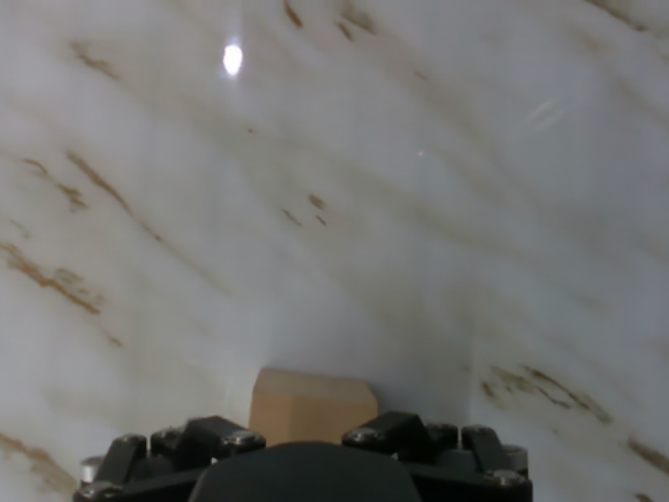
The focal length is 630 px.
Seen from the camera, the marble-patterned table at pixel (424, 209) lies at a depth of 0.359 meters.
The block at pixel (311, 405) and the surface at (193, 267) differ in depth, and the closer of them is the block at pixel (311, 405).
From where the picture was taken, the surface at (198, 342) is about 0.352 meters away.
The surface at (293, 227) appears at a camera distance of 0.356 meters.
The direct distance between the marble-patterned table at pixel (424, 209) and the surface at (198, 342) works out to 0.148 meters.
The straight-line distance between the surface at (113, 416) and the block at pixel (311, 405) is 0.126 meters.
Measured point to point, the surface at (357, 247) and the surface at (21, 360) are 0.198 meters apart.
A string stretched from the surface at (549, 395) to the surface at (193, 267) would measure 0.214 meters.
